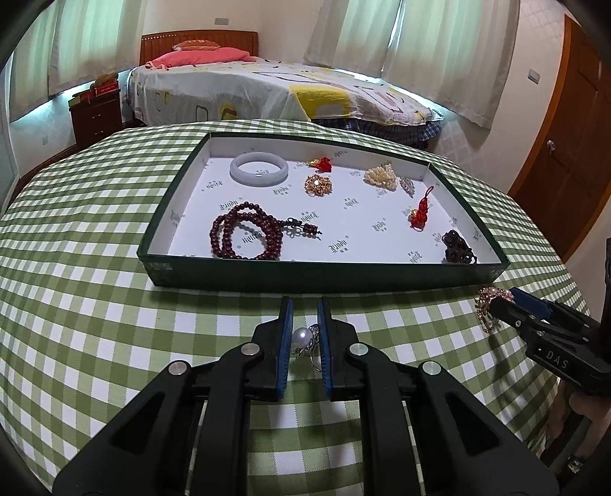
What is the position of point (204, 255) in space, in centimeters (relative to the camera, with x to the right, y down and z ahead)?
(-7.7, 0.7, 16.9)

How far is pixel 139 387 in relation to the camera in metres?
0.093

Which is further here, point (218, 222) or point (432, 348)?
point (218, 222)

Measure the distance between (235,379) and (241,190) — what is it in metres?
0.203

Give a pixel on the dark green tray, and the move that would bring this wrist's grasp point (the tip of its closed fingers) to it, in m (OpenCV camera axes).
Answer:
(306,273), offset (0.000, -0.018, 0.012)

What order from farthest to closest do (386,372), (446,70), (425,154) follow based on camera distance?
(446,70) → (425,154) → (386,372)

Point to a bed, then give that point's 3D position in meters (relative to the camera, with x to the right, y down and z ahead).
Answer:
[275,92], at (-0.071, -0.359, 0.459)

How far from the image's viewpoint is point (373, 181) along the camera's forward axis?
291 millimetres

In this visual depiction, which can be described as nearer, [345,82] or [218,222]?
[218,222]

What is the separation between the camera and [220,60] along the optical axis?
1.409 meters

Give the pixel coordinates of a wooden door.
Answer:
(565, 153)

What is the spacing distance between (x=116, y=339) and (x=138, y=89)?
1848 millimetres

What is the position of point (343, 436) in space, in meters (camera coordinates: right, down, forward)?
(0.021, 0.106, 0.098)

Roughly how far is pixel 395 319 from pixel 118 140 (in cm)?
50.7

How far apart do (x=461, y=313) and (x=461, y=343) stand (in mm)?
31

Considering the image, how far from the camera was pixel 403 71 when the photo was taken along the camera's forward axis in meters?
1.257

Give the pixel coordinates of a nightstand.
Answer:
[97,115]

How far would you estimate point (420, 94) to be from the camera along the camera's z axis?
1.269 m

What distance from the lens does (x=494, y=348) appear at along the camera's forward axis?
0.147 m

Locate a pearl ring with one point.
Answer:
(303, 338)

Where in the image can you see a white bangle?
[259, 174]

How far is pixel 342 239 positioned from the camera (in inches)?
8.23

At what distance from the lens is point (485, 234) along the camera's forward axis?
220mm
